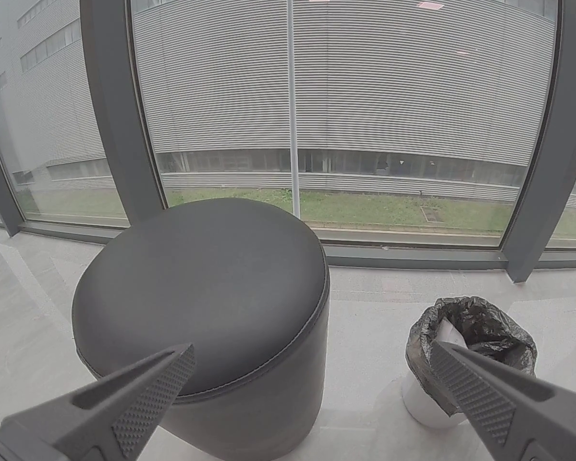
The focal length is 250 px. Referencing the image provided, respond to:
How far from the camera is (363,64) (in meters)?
0.591

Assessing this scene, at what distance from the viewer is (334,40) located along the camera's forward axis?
1.869 feet

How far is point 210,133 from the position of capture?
0.780 metres

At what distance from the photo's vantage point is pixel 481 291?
0.706 metres

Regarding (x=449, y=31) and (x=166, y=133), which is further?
(x=166, y=133)

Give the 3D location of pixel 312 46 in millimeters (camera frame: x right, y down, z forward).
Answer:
(58, -512, 589)

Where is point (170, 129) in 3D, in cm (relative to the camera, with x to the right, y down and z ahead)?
(-41.3, -34.5, 79.1)

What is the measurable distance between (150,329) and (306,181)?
0.699 m

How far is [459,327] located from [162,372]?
21.90 inches

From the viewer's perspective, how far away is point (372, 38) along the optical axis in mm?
546

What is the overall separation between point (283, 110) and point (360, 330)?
26.89 inches

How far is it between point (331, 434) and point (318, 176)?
28.22 inches

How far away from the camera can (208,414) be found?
0.559 feet

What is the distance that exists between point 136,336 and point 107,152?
78.0 centimetres

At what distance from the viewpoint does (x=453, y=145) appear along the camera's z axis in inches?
25.98

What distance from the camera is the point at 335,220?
0.880m

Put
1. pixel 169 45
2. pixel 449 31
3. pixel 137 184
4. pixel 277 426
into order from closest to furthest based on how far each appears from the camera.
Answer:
pixel 277 426 → pixel 449 31 → pixel 169 45 → pixel 137 184

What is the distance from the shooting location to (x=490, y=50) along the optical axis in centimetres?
47.1

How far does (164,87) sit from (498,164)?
115.2 centimetres

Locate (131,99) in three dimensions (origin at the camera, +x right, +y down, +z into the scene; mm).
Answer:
(-530, -429, 696)

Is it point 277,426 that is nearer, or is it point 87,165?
point 277,426

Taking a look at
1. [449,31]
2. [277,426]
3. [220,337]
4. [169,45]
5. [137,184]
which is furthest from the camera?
[137,184]

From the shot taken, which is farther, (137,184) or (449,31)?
(137,184)
